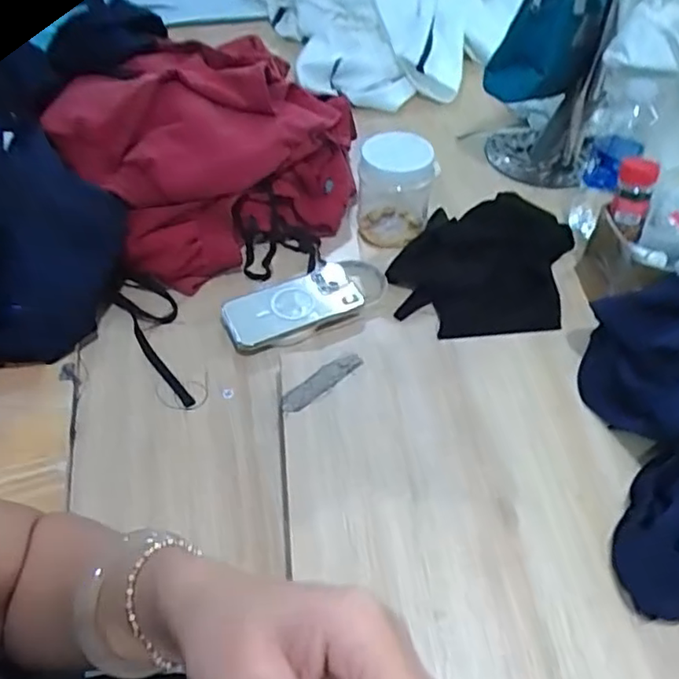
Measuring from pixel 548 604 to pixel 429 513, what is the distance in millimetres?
117

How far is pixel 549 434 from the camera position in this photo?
57.8 centimetres

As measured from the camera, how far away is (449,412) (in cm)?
59.8

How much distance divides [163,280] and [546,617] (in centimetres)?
54.8

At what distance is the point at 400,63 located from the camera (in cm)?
102.9

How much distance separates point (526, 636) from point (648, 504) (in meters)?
0.151

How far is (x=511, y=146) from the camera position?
1001mm

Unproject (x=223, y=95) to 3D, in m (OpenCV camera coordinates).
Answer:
(-0.145, -0.305, 0.765)

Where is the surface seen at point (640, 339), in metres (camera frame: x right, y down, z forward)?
(0.284, 0.000, 0.579)

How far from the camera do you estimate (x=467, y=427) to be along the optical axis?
0.588 meters

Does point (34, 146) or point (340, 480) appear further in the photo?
point (34, 146)

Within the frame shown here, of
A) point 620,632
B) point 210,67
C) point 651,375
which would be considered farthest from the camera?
point 210,67

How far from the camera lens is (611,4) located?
0.787 metres

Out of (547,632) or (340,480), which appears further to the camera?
(340,480)

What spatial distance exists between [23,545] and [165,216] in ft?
1.465

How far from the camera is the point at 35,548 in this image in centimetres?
36.0

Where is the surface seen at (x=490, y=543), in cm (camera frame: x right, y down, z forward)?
(12.9, 17.4, 52.1)

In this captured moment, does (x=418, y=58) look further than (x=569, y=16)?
Yes

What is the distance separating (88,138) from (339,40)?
0.593 meters

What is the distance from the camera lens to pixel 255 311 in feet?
2.323

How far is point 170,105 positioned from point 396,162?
28.3 cm

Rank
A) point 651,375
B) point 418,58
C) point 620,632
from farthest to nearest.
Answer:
point 418,58 > point 651,375 > point 620,632

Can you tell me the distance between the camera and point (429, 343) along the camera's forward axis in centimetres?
67.9
